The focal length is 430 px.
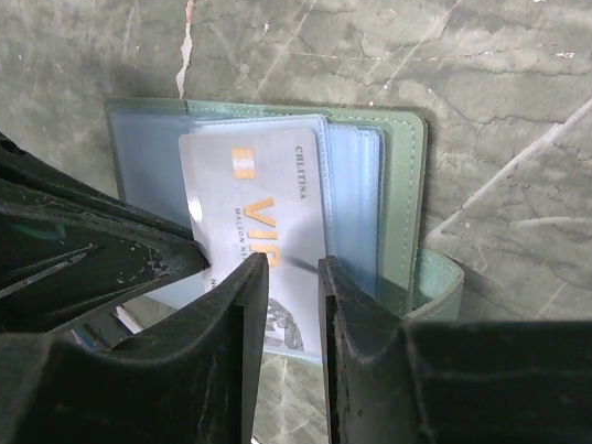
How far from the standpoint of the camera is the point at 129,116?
20.5 cm

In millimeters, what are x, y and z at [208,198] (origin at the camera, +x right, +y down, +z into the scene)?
(-34, -9, 170)

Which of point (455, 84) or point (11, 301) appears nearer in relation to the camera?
point (455, 84)

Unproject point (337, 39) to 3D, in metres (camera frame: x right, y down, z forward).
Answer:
(0.013, -0.056, 0.131)

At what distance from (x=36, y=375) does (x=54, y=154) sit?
0.916 ft

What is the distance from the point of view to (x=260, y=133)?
15.1cm

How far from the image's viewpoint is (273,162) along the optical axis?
15.1cm

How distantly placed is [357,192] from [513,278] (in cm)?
5.2

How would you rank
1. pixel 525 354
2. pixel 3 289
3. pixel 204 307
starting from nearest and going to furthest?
pixel 525 354, pixel 204 307, pixel 3 289

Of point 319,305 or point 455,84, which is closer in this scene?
point 455,84

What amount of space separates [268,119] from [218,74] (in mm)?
34

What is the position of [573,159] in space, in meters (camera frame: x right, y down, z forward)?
(0.067, -0.015, 0.102)

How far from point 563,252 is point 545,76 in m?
0.045

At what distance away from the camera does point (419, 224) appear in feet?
0.428

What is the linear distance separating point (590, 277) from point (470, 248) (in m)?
0.030

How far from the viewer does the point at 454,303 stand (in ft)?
0.423

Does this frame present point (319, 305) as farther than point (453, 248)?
Yes

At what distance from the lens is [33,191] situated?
15.1 centimetres

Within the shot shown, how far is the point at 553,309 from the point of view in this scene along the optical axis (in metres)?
0.115

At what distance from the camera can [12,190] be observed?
5.76 inches

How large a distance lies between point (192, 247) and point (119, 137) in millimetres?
80

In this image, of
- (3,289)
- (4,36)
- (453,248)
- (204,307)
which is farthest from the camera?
(4,36)

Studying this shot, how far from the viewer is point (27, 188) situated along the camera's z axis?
0.492 feet
